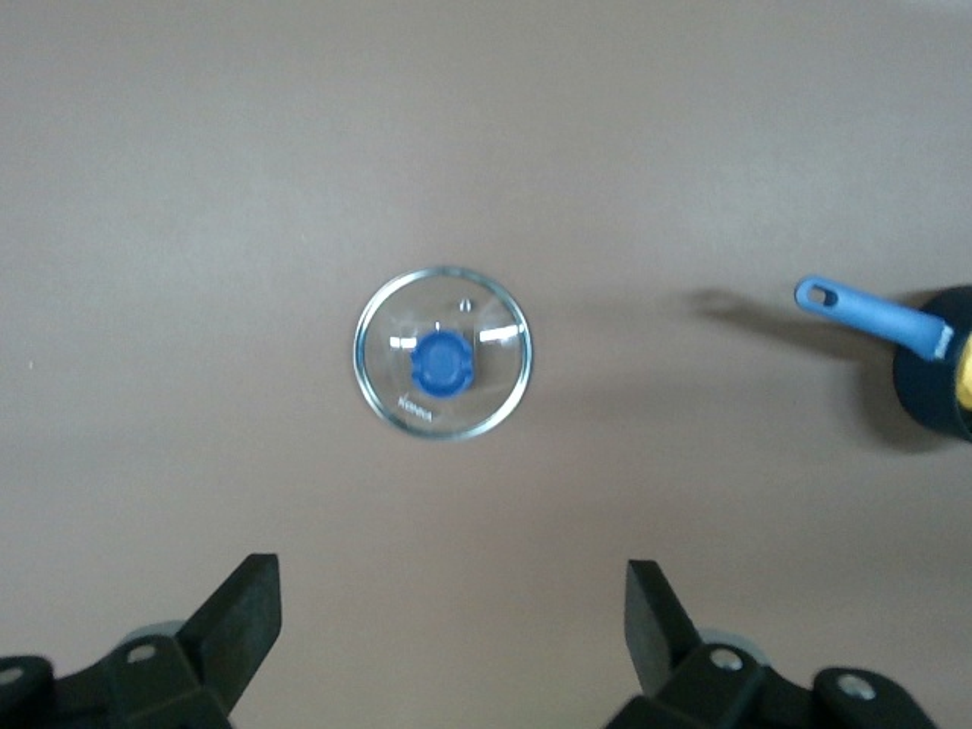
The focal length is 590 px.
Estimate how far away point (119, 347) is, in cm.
56.2
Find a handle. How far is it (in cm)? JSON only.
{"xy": [922, 333], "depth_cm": 51.0}
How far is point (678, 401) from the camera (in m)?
0.604
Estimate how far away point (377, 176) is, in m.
0.550
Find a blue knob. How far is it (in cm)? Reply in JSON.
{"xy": [444, 353], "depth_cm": 52.3}
